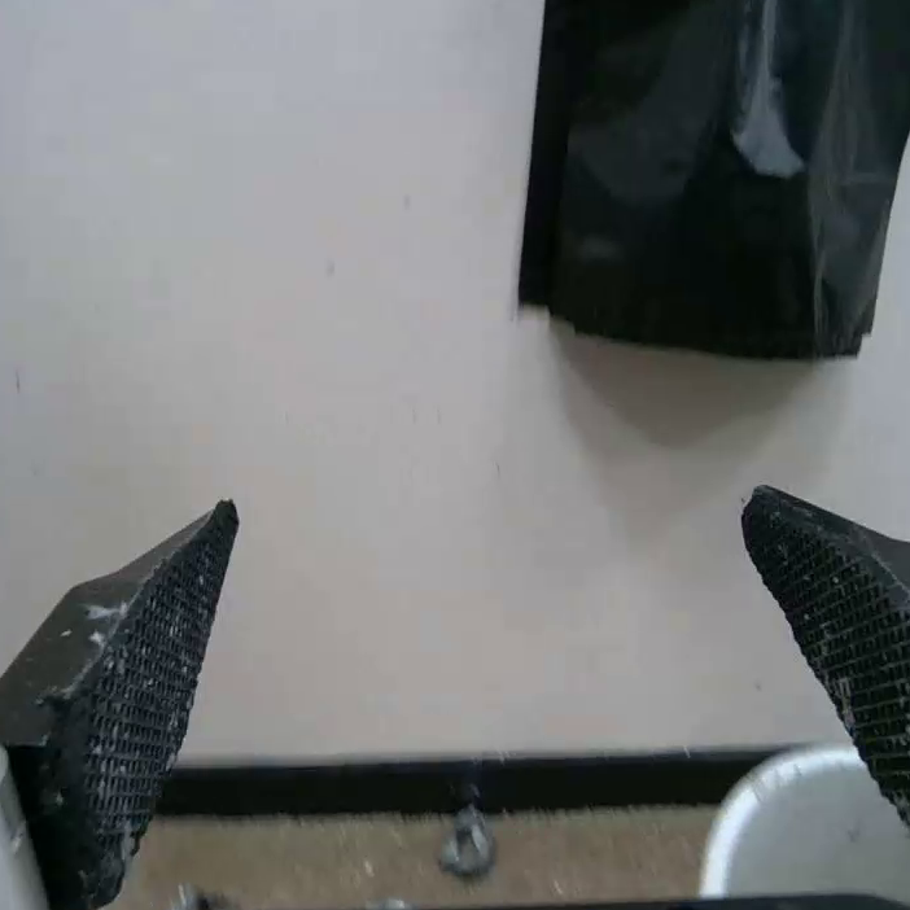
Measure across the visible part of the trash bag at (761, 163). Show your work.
Actual span ≈ 27.7 cm
Opposite edges: (533, 142), (896, 176)
Span in the image = √((896 − 533)² + (176 − 142)²) = 365 px
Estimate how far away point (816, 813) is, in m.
0.363
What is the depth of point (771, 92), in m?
0.421
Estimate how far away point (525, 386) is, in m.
0.555
